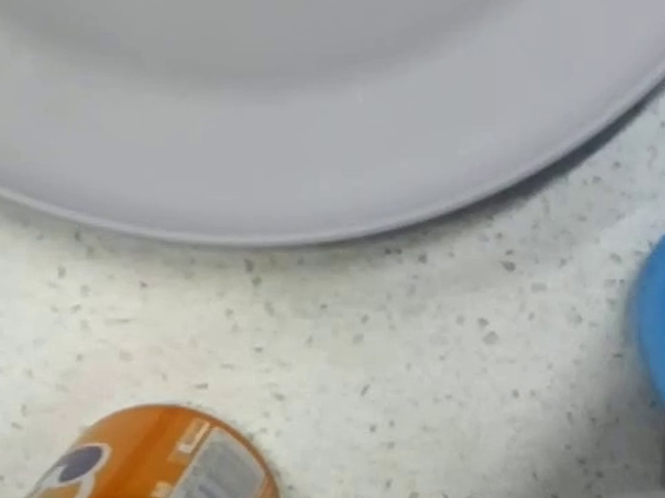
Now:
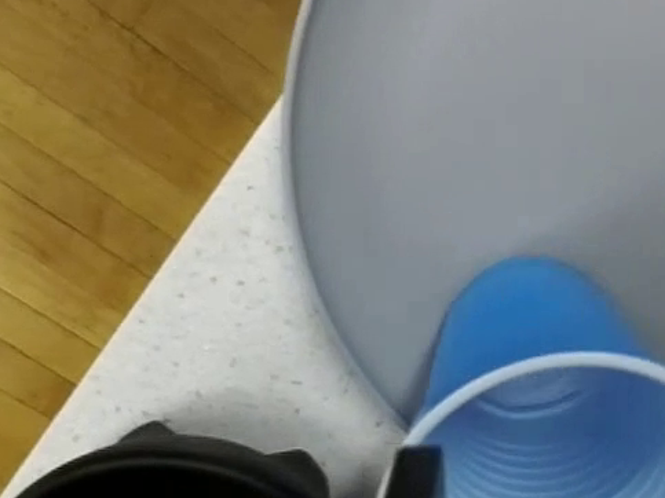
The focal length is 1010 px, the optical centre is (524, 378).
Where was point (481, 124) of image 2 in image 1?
out of view
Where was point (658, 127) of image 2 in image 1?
out of view
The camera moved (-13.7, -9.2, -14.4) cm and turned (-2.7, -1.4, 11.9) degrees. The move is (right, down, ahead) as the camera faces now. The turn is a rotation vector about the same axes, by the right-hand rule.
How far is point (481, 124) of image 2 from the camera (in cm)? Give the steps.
In image 1: out of view, so can't triangulate
Depth ≈ 31.7 cm
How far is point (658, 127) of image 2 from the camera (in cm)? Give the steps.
In image 1: out of view, so can't triangulate
Depth ≈ 32.1 cm
